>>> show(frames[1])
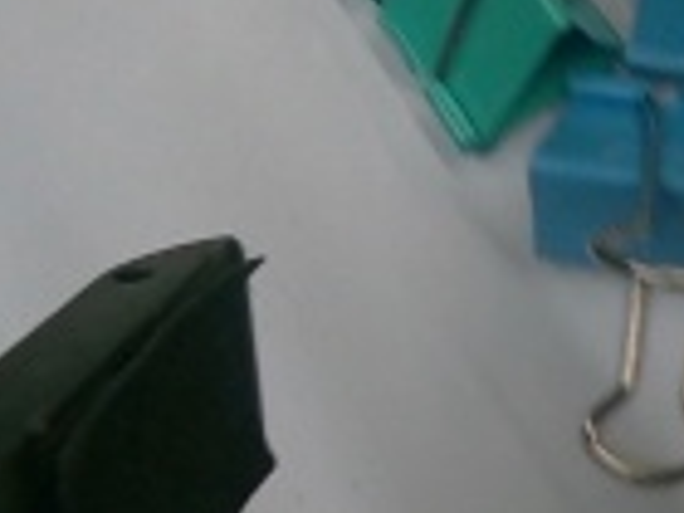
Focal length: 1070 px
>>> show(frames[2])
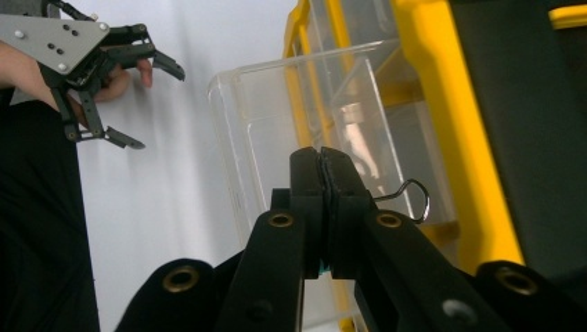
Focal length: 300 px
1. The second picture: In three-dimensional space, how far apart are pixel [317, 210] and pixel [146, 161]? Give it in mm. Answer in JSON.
{"value_mm": 385}
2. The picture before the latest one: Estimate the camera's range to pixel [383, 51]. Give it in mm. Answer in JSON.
{"value_mm": 170}
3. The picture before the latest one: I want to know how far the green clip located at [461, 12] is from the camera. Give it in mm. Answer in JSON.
{"value_mm": 153}
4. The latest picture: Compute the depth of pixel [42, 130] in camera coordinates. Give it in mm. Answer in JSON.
{"value_mm": 436}
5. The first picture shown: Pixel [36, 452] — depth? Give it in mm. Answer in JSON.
{"value_mm": 70}
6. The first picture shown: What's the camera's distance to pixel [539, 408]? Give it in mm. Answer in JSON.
{"value_mm": 148}
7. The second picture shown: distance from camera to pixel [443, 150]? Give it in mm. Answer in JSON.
{"value_mm": 144}
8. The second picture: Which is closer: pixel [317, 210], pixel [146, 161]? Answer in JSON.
{"value": "pixel [317, 210]"}
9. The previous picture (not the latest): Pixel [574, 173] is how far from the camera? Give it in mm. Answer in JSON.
{"value_mm": 137}
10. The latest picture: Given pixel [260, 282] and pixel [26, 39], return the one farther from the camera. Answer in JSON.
{"value": "pixel [26, 39]"}
